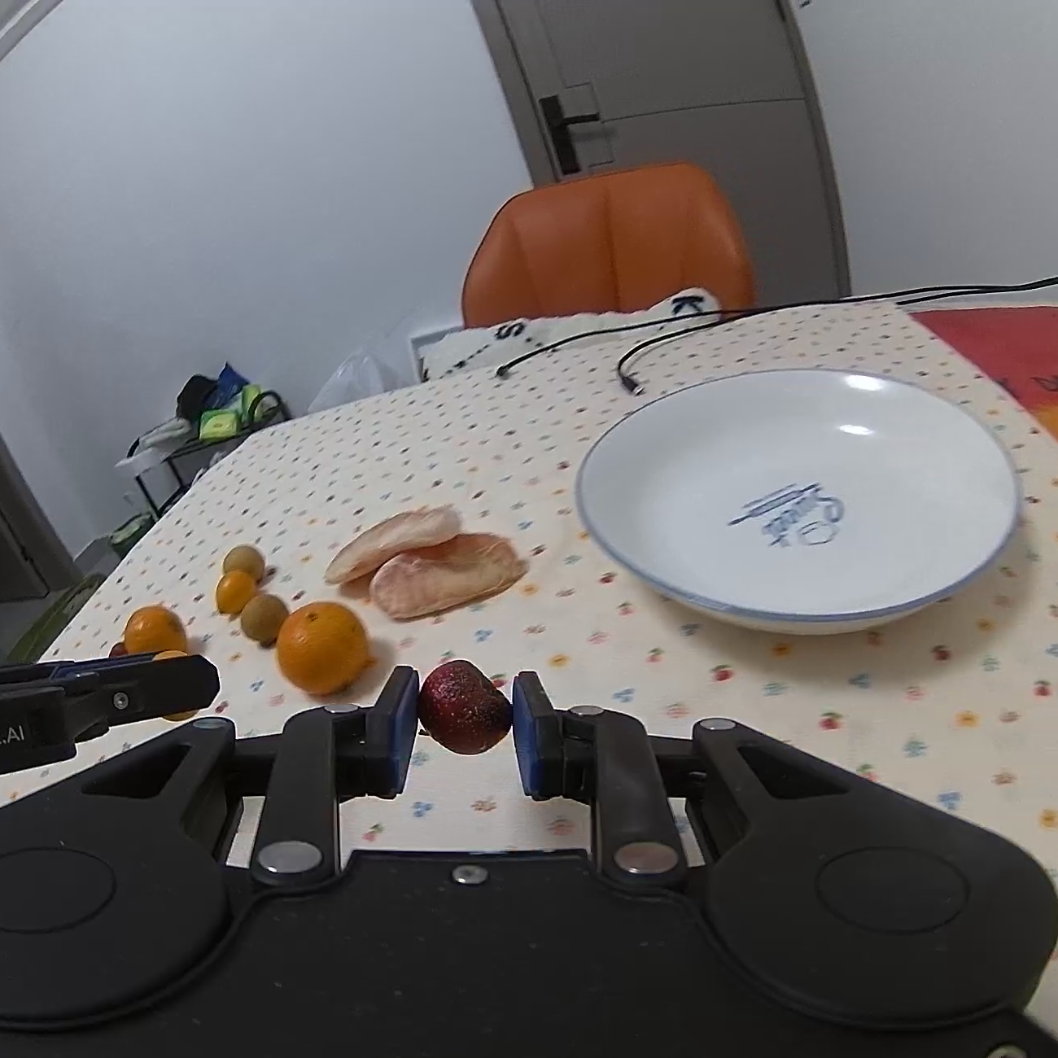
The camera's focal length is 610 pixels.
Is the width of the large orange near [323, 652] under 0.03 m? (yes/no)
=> No.
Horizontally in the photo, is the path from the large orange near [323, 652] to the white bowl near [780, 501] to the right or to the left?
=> right
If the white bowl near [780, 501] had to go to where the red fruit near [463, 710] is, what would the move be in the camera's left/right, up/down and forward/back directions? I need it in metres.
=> left by 0.154, down by 0.055, back by 0.145
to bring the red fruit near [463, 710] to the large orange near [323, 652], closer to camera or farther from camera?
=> farther
